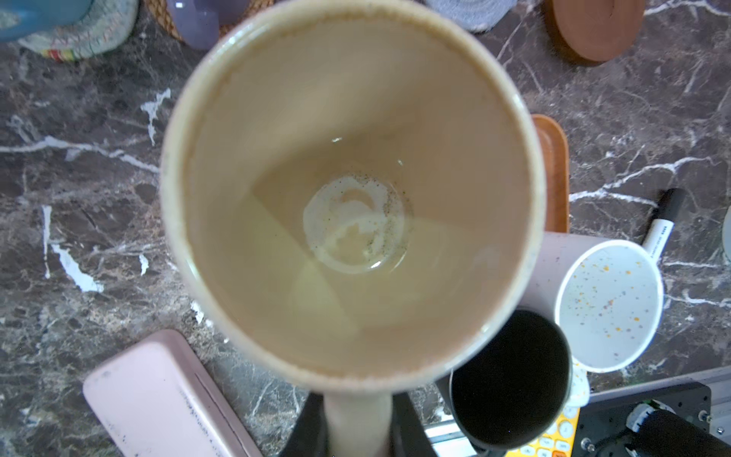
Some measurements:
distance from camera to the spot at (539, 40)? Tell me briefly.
The depth of the spot at (539, 40) is 26.2 cm.
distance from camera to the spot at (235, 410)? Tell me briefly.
The depth of the spot at (235, 410) is 24.2 cm.
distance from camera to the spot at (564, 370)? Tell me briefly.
The depth of the spot at (564, 370) is 17.0 cm.
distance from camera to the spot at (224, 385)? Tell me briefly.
The depth of the spot at (224, 385) is 23.9 cm.
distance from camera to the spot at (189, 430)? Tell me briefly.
The depth of the spot at (189, 430) is 20.7 cm.
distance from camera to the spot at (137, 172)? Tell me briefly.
The depth of the spot at (137, 172) is 21.7 cm.
